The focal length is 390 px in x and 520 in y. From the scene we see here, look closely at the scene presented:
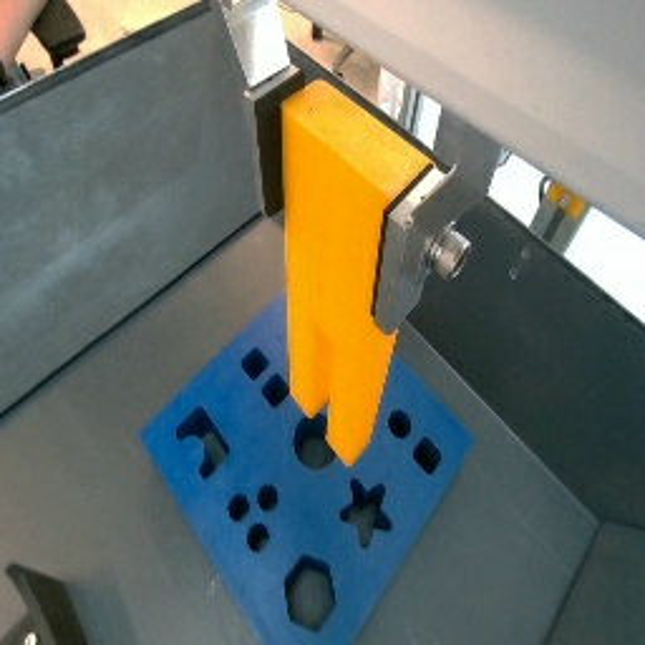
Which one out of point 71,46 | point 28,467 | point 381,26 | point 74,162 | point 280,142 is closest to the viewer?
point 381,26

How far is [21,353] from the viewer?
0.429 metres

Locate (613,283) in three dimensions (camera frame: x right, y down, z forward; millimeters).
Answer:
(310, -31, 405)

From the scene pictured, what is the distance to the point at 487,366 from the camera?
43.2 cm

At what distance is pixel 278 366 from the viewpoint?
0.405 m

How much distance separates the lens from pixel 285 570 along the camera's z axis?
1.063ft

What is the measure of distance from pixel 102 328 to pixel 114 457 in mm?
122

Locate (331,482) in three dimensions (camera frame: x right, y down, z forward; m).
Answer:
(0.015, 0.109, 0.356)

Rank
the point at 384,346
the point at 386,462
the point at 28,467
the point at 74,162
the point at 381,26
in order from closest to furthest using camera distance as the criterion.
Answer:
the point at 381,26 → the point at 384,346 → the point at 386,462 → the point at 28,467 → the point at 74,162

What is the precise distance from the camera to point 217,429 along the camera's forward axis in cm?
37.6

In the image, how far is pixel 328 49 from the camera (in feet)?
6.359

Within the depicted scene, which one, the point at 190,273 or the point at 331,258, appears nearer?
the point at 331,258

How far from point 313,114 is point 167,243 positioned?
1.343 feet

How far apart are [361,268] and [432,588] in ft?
1.035

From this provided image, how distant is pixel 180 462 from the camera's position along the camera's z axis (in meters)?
0.361

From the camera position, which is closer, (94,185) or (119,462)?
(119,462)

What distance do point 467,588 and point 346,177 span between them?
353 millimetres

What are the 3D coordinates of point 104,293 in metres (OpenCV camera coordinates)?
(-0.251, -0.026, 0.466)

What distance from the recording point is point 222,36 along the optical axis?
1.730 ft

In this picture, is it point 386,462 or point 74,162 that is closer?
point 386,462

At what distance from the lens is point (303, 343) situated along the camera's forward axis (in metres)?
0.209

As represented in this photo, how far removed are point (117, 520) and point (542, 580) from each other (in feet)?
1.359

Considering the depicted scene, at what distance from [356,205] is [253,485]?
272 mm
